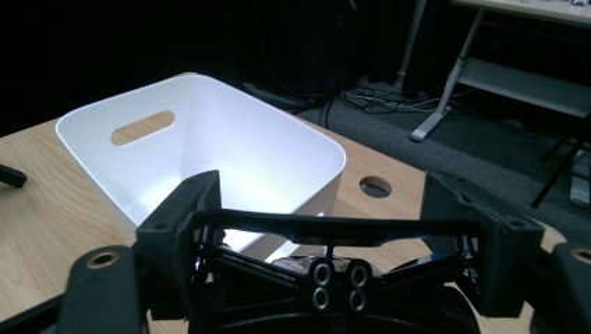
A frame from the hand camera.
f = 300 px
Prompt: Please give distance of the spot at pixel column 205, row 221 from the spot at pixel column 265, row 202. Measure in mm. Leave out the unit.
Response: 339

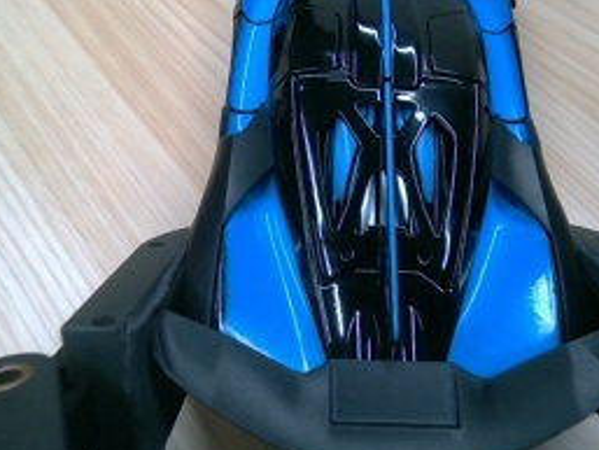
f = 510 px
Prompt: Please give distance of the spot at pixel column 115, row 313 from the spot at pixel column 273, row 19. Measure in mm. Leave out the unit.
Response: 56

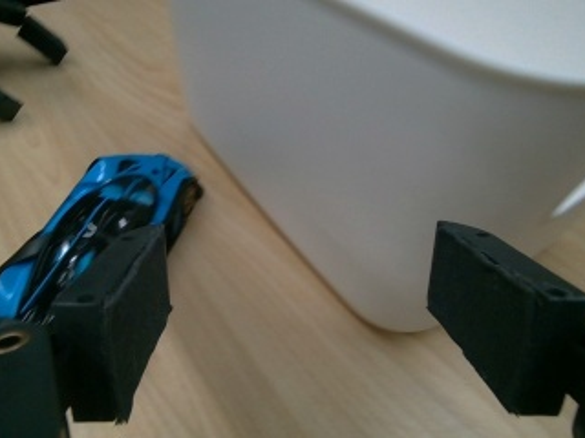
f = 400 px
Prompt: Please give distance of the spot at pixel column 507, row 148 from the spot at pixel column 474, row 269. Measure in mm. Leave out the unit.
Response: 46

